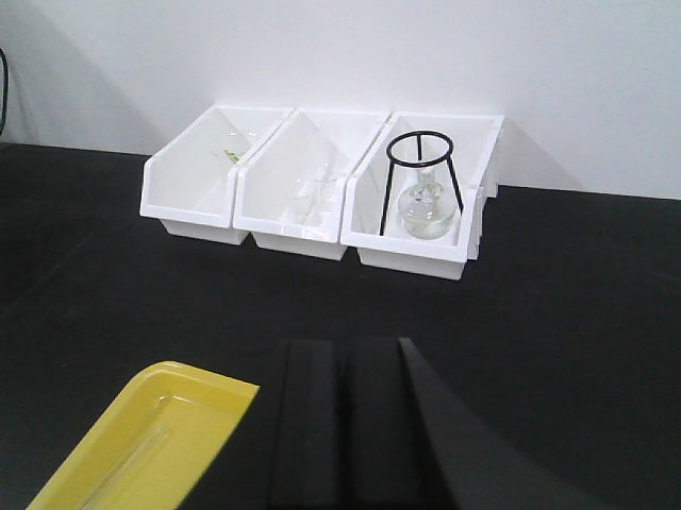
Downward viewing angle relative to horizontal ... 40°
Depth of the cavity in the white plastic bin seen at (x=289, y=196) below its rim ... 10.5 cm
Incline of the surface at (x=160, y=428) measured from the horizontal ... 0°
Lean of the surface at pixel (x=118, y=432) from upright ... 27°
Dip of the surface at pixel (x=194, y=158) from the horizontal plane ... 83°
